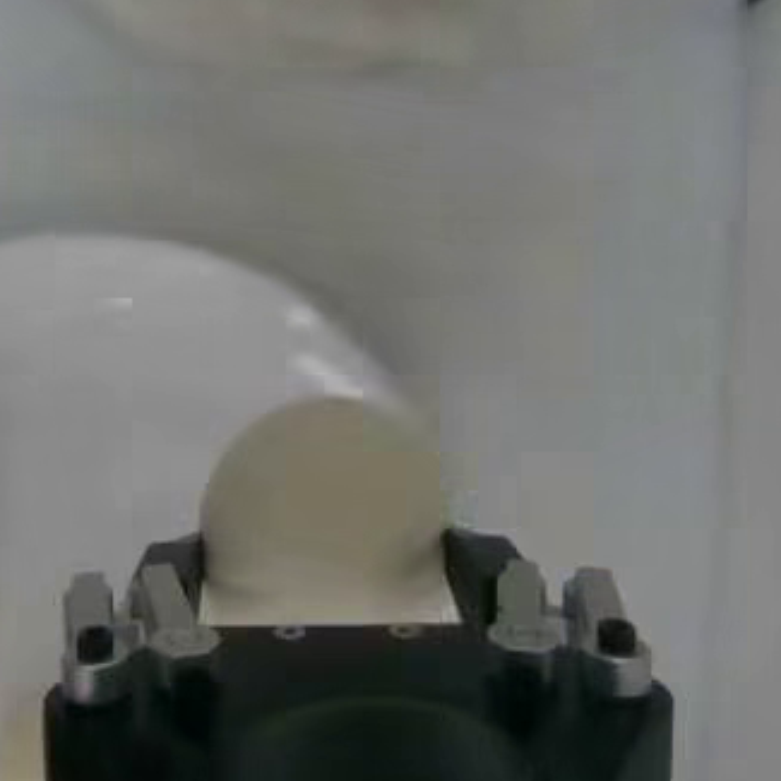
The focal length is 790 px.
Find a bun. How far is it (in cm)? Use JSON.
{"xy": [325, 508], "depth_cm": 22.6}
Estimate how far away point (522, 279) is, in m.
0.39
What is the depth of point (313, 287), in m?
0.36
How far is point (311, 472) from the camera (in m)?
0.23
